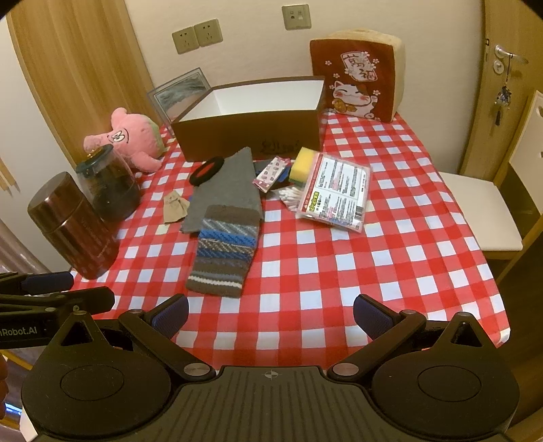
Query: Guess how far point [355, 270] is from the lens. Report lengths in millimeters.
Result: 343 mm
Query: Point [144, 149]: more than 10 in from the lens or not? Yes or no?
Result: yes
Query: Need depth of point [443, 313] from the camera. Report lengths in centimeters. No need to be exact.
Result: 27 cm
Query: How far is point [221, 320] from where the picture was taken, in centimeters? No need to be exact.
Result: 33 cm
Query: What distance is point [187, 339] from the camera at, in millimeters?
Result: 314 mm
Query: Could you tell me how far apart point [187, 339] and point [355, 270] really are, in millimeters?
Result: 253 mm
